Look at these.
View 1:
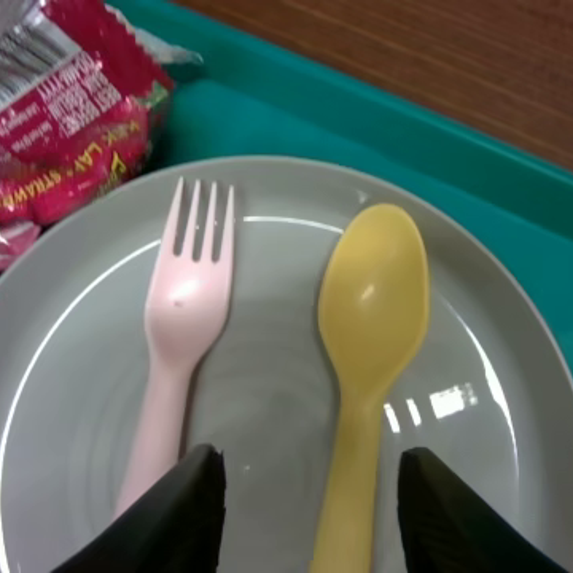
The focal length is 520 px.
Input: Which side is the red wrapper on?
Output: left
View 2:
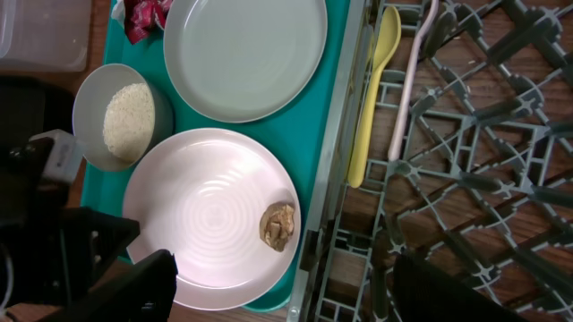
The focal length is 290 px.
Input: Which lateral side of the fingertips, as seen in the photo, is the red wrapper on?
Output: left
